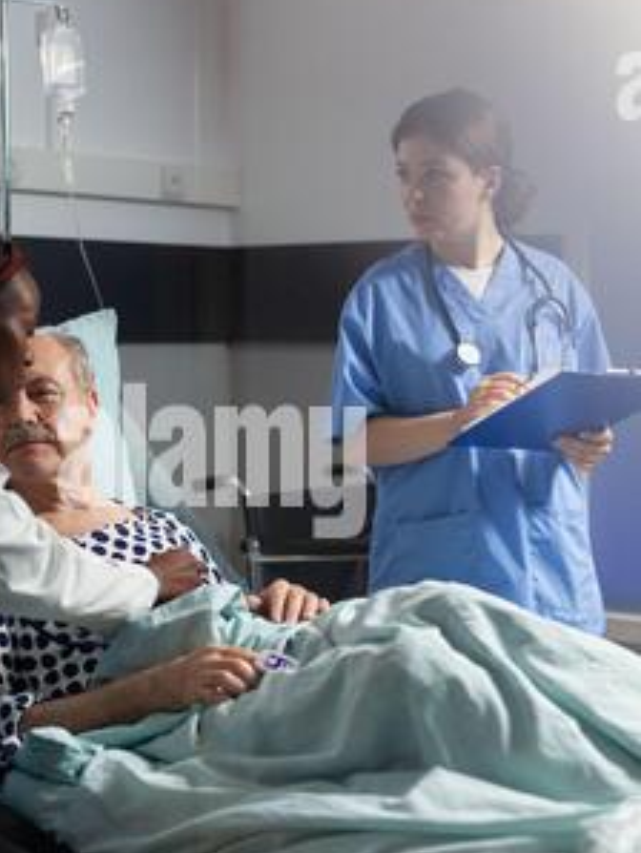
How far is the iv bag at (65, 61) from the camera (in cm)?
160.6
